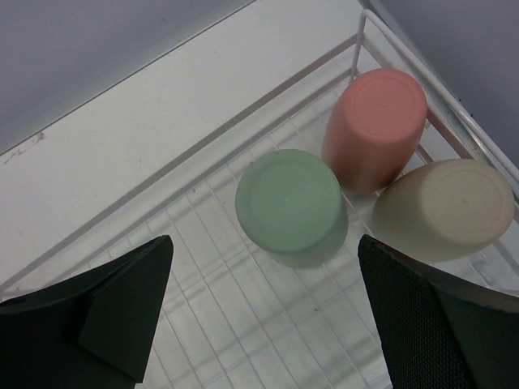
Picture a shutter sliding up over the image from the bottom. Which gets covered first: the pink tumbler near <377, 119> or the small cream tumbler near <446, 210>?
the small cream tumbler
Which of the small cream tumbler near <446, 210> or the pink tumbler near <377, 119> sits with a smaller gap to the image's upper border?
the pink tumbler
